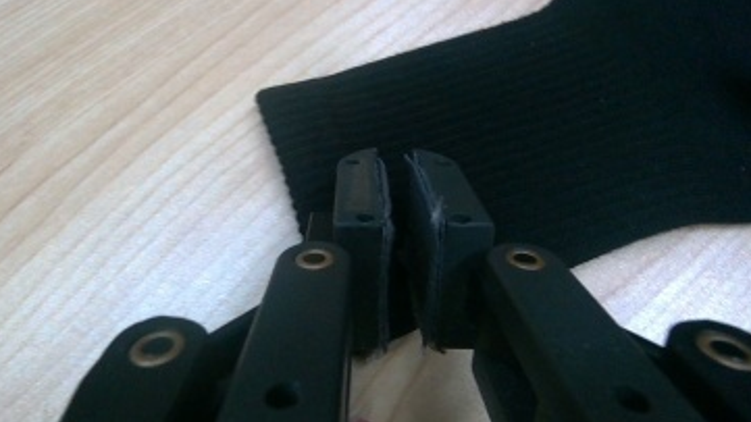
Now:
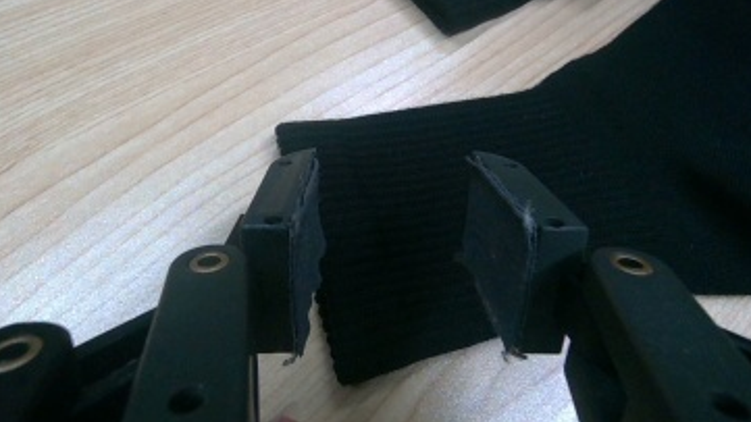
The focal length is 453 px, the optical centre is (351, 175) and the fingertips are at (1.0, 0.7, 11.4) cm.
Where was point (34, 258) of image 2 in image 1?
[38, 248]
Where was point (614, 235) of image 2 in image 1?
[644, 167]
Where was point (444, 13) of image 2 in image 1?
out of view
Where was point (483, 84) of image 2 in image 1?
[485, 11]
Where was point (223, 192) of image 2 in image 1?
[210, 165]
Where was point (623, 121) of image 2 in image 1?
[651, 32]
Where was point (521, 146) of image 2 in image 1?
[529, 78]
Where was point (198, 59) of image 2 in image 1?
[179, 30]
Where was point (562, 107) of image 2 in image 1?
[576, 26]
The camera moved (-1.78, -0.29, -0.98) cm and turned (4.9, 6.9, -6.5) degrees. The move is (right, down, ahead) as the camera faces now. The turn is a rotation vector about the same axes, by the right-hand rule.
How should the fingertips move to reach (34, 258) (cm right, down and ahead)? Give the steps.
Match in image 1: (38, 248)
Lens distortion: small
With the camera's turn undone = (38, 248) rotated by (-4.9, -6.9, 6.5) degrees = (-66, 254)
Disparity in x = -66 - 34 = -100 px
Pixels from centre = -66 - 351 = -417 px
Depth = (focal length * move right - pixels from centre * move ahead) / disparity = (453 * (-1.78) - (-417) * (-0.98)) / (-100) = (-806.34 - 408.66) / (-100) = -1215 / (-100) = 12.2 cm
Right of the camera = (x - centre x) * depth / focal length = (34 - 351) * 12.2 / 453 = -8.5 cm
Down from the camera = (y - centre y) * depth / focal length = (258 - 175) * 12.2 / 453 = 2.2 cm
From the fingertips = (right, down, depth) - fingertips = (-8.5, 2.2, 12.2) - (1.0, 0.7, 11.4) = (-9.5, 1.5, 0.8) cm
Would closing now pinch that exact spot? no
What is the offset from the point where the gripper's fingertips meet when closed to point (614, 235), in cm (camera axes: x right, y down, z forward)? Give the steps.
Match in image 1: (644, 167)
Lens distortion: small
With the camera's turn undone = (644, 167) rotated by (-4.9, -6.9, 6.5) degrees = (570, 233)
Disparity in x = 570 - 614 = -44 px
Pixels from centre = 570 - 351 = 219 px
Depth = (focal length * move right - pixels from centre * move ahead) / disparity = (453 * (-1.78) - 219 * (-0.98)) / (-44) = (-806.34 - (-214.62)) / (-44) = -591.72 / (-44) = 13.4 cm
Right of the camera = (x - centre x) * depth / focal length = (614 - 351) * 13.4 / 453 = 7.8 cm
Down from the camera = (y - centre y) * depth / focal length = (235 - 175) * 13.4 / 453 = 1.8 cm
From the fingertips = (right, down, depth) - fingertips = (7.8, 1.8, 13.4) - (1.0, 0.7, 11.4) = (6.8, 1.1, 2.0) cm
Would closing now pinch that exact spot? no
